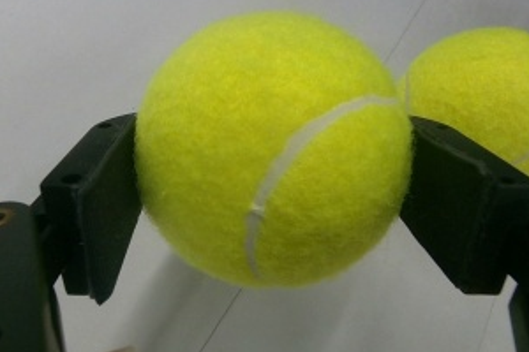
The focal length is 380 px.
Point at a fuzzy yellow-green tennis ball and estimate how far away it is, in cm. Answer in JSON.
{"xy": [272, 122], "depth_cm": 7.7}
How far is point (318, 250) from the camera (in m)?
0.083
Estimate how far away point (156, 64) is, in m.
0.188
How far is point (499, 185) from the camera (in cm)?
7.2
